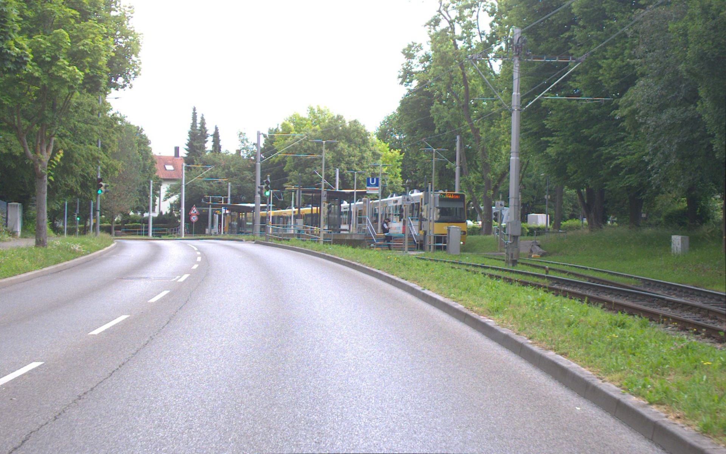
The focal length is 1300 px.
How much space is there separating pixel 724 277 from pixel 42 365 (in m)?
26.2

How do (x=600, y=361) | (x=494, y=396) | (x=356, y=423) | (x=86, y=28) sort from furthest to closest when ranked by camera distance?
(x=86, y=28) → (x=600, y=361) → (x=494, y=396) → (x=356, y=423)

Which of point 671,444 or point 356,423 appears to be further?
point 356,423

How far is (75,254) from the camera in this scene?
3560cm

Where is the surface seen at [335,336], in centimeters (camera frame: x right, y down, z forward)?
(-30, 135, 1537)

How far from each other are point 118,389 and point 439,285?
12728 millimetres

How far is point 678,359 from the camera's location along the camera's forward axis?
10.9 m

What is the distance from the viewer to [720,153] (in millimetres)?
42541

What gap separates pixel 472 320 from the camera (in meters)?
17.6

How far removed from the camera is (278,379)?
1156 cm

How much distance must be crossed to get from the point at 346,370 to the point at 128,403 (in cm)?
268

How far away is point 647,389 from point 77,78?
2676cm

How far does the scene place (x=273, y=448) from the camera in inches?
325

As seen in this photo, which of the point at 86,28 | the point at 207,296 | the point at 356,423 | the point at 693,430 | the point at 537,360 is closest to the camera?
the point at 693,430

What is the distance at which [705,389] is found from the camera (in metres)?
9.60

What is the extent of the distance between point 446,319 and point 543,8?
159 feet

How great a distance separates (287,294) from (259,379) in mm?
11511

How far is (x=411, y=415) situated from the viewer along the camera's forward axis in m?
9.54

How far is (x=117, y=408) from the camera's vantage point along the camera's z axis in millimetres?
9849

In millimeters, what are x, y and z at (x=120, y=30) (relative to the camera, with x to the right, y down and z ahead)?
(-6990, -5565, 37773)

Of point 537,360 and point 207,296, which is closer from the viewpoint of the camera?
point 537,360

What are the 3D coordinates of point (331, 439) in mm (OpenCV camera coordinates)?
(-190, 1417, 8533)

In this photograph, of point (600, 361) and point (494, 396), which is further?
point (600, 361)
